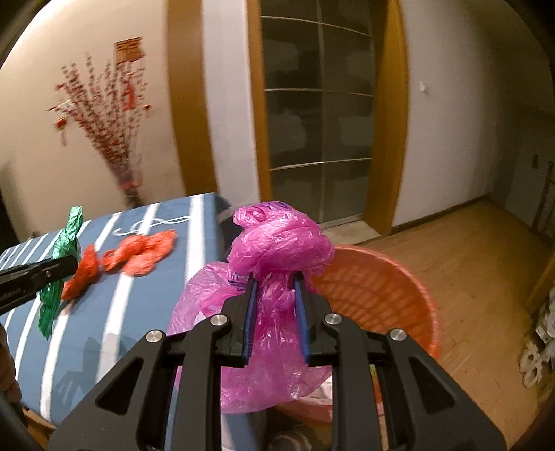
Query: How far from the camera would you say pixel (x=418, y=125) is? Roughly is fine.
Result: Approx. 47 inches
Query: Estimate depth: pixel (x=145, y=90). Roughly is fine.
Result: Approx. 25 inches
Query: Pixel (x=304, y=329) or pixel (x=173, y=98): which one is farther away from the camera?
Result: Pixel (x=173, y=98)
Query: I'm trying to figure out if pixel (x=182, y=213) or pixel (x=133, y=105) is closer to the camera. Which?
Result: Pixel (x=133, y=105)
Query: Report the depth value at pixel (x=386, y=263). Roughly is fine.
Result: Approx. 13 inches
Query: Calculate the distance from pixel (x=418, y=125) to pixel (x=173, y=98). Roughly is fine.
Result: Approx. 62 inches
